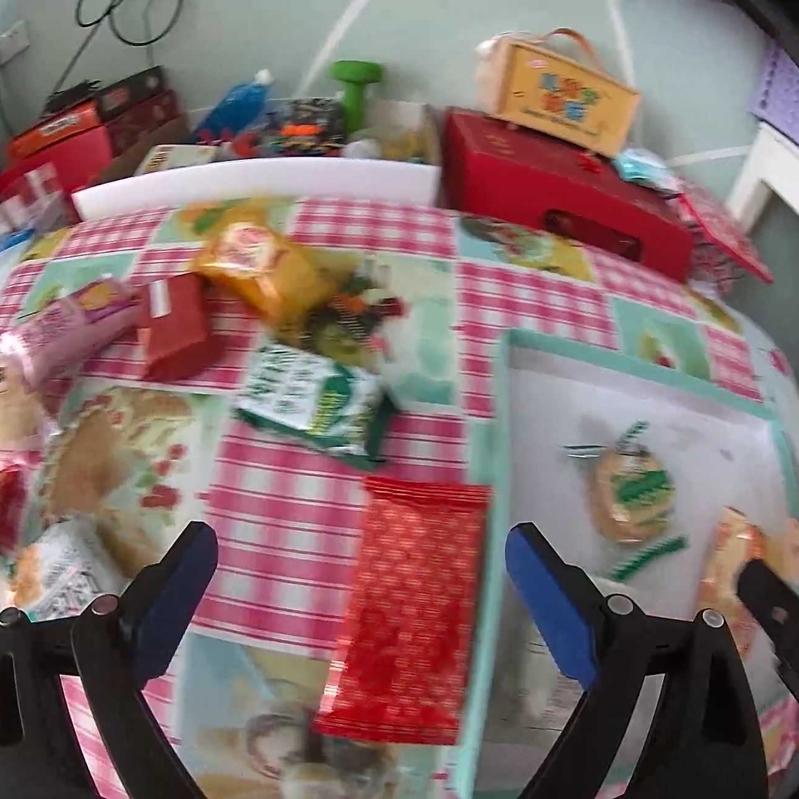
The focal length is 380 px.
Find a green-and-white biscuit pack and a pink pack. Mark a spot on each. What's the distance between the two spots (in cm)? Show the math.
Green-and-white biscuit pack: at (318, 403), depth ≈ 16.9 cm
Pink pack: at (66, 326), depth ≈ 17.1 cm
Offset in the image plane ≈ 16.5 cm
Depth offset = 17.1 - 16.9 = 0.2 cm
Straight-line distance = √(offset in the image plane² + depth offset²) = √(16.5² + 0.2²) = 16.5 cm
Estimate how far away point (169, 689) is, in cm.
12.3
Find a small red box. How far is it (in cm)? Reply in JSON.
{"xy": [174, 326], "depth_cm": 18.9}
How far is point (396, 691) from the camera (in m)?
0.123
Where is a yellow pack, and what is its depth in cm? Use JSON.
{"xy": [263, 268], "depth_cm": 18.4}
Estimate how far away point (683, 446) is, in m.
0.186
